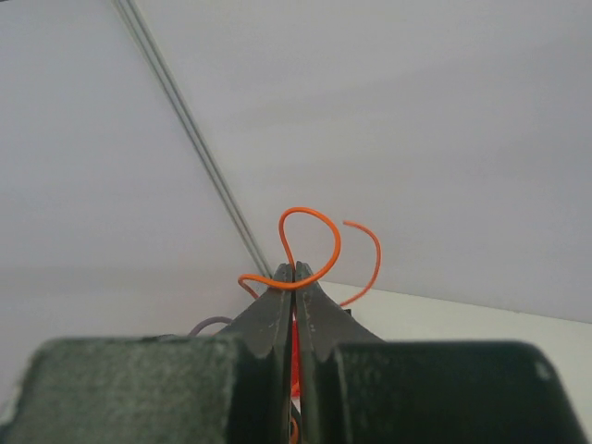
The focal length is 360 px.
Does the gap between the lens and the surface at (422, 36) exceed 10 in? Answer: yes
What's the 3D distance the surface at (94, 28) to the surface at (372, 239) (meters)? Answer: Somewhere around 0.810 m.
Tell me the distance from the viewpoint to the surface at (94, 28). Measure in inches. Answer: It's roughly 31.4 in from the lens.
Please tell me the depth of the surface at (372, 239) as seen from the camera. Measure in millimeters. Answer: About 920 mm from the camera.
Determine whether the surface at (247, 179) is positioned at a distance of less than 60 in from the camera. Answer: yes
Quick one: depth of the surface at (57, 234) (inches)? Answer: Its depth is about 30.1 in.
